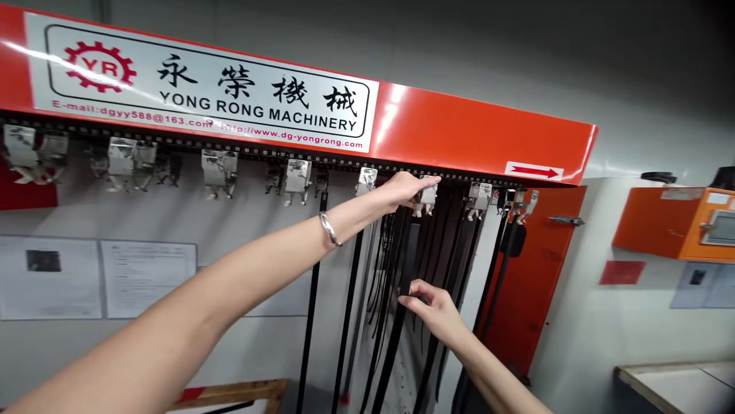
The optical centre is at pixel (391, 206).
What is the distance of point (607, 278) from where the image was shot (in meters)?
0.817

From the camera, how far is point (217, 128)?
25.4 centimetres

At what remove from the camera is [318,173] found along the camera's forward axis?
1.397ft

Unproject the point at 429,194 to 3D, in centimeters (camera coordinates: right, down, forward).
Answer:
(6.2, -2.5, 30.0)

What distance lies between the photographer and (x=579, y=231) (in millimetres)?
838

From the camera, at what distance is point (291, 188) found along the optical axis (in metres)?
0.263

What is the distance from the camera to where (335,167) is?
41.5 cm

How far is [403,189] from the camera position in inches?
9.40

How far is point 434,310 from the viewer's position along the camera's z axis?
266 millimetres

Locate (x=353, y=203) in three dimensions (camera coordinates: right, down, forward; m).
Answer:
(-0.045, -0.004, 0.218)

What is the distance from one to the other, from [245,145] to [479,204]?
1.305ft

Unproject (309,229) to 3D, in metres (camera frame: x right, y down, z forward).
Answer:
(-0.087, 0.032, 0.196)

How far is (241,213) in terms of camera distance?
0.529 meters
